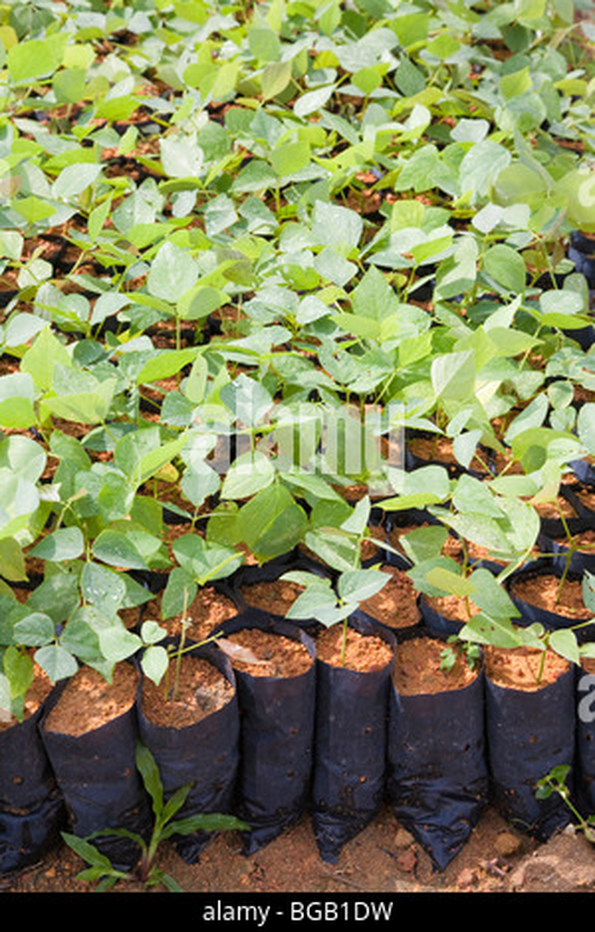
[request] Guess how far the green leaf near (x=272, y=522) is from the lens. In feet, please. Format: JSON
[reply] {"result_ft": 4.1}
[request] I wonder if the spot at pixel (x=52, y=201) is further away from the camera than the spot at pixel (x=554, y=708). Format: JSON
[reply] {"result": true}
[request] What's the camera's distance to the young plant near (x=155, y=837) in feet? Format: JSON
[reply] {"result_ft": 3.9}
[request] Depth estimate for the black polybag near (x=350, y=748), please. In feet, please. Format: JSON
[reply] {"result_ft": 4.0}
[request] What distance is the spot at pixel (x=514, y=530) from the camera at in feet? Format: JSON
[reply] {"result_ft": 4.0}
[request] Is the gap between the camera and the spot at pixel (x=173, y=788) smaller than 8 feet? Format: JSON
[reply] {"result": true}
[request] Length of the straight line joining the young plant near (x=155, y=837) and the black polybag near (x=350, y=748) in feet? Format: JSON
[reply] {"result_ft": 0.5}
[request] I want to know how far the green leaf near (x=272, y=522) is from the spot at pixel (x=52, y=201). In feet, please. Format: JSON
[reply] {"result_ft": 1.5}
